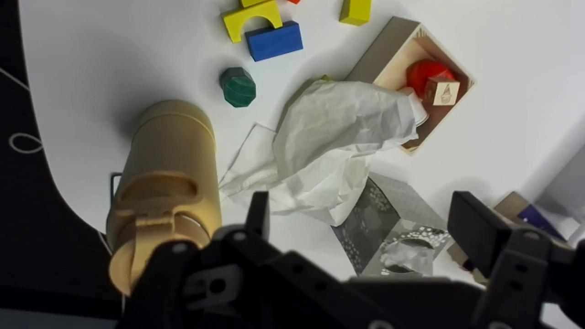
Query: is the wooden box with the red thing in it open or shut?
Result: open
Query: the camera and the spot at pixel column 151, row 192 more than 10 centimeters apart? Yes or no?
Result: Yes
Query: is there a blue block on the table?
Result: yes, there's a blue block near the top of the photo.
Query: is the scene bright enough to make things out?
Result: yes, the white tabletop is well lit and the objects on it are easy to see.
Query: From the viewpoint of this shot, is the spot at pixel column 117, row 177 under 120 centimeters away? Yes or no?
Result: Yes
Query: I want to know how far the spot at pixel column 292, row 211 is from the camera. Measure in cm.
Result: 51.9 centimeters
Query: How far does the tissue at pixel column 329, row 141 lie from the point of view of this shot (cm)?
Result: 42.8 centimeters
